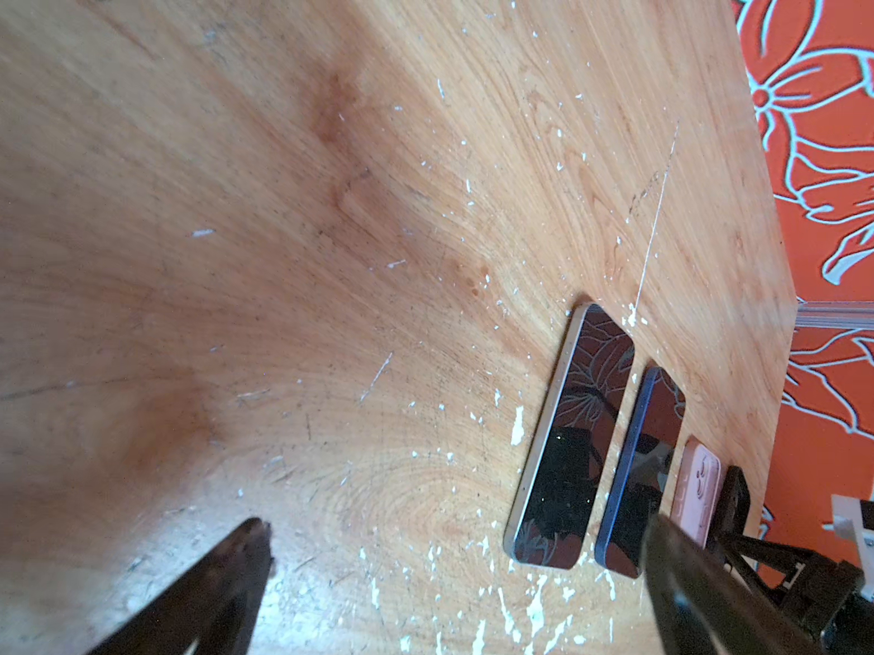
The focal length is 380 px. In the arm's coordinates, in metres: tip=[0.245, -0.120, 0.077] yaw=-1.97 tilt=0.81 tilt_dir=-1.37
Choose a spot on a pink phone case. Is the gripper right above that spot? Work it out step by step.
Pink phone case: pixel (700, 466)
Spot straight below the gripper: (341, 461)
Offset right in the picture ≈ 0.378 m
Offset up in the picture ≈ -0.100 m
Picture right, in the arm's axes = (cos(yaw), sin(yaw)) = (cos(-1.97), sin(-1.97)) = (-0.389, -0.921)
Picture up, in the arm's axes = (-sin(yaw), cos(yaw)) = (0.921, -0.389)
Move = offset right × picture right + offset up × picture up = 0.378 × (-0.389, -0.921) + (-0.100) × (0.921, -0.389) = (-0.239, -0.309) m
Target = tip + move = (0.245, -0.120) + (-0.239, -0.309) = (0.006, -0.429) m
Distance to move = √((-0.239)² + (-0.309)²) = 0.391 m
Lined up (within 0.02 m)? 0.391 ≥ 0.02, so no
